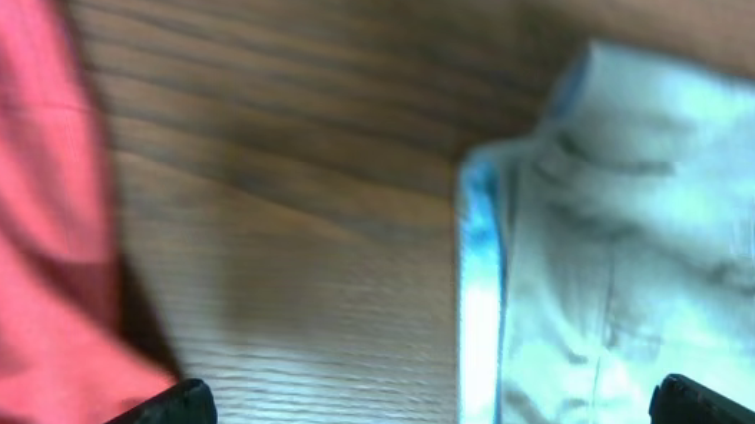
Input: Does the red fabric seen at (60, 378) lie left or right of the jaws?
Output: Left.
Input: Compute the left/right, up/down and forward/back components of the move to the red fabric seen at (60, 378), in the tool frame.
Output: Left 110 mm, then down 25 mm, then forward 32 mm.
